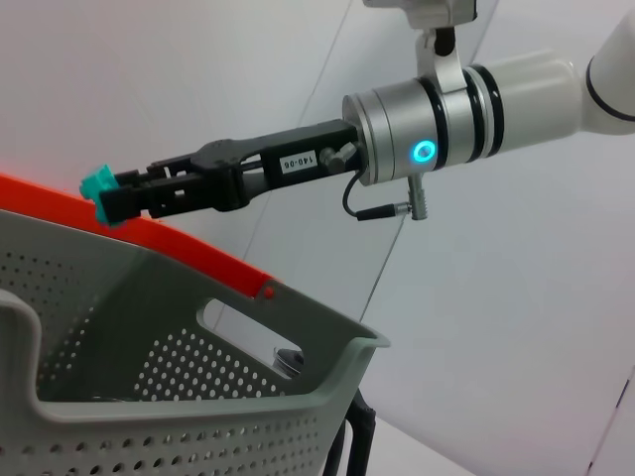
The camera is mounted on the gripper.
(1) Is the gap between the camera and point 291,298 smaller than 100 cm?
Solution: yes
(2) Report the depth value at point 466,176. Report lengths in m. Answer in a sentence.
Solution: The z-distance from the camera to point 466,176 is 0.936 m.
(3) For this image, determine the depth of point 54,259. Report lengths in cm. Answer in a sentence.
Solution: Point 54,259 sits 46.1 cm from the camera.
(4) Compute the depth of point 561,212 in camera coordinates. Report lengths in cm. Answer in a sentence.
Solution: The depth of point 561,212 is 87.0 cm.
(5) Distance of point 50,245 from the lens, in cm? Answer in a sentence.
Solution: Measured from the camera, point 50,245 is 45.5 cm away.
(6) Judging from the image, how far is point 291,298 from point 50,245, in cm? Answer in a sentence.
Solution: The 3D distance between point 291,298 and point 50,245 comes to 18.4 cm.
